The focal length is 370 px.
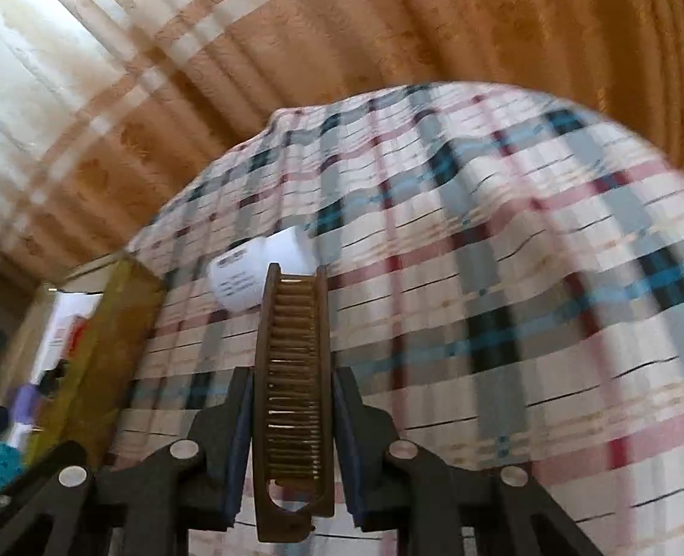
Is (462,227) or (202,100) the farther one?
(202,100)

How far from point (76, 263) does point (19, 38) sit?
67.8cm

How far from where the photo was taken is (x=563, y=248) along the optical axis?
0.133 meters

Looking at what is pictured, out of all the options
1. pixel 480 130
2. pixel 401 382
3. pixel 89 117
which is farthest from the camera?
pixel 89 117

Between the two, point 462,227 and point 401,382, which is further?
point 462,227

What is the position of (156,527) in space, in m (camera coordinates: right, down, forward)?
(-0.031, 0.045, 0.049)

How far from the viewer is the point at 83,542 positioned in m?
0.043

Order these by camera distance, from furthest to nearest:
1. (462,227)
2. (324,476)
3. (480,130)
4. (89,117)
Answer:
1. (89,117)
2. (480,130)
3. (462,227)
4. (324,476)

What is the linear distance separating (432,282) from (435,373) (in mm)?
44

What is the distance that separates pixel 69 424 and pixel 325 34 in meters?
0.491

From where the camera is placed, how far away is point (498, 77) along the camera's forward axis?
464 millimetres

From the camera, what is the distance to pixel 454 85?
9.48 inches

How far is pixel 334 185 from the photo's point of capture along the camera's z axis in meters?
0.250

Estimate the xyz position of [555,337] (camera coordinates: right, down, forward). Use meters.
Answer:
(0.079, 0.021, 0.119)

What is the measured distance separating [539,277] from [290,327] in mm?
99

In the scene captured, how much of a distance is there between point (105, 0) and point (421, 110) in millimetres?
491

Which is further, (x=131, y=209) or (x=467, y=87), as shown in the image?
(x=131, y=209)

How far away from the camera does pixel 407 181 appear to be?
214mm

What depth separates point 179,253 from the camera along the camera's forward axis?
1.025ft

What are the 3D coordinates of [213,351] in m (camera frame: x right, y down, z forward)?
(-0.078, 0.046, 0.216)

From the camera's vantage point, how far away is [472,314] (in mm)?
147

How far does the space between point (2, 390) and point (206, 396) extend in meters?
0.291

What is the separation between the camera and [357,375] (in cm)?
16.0
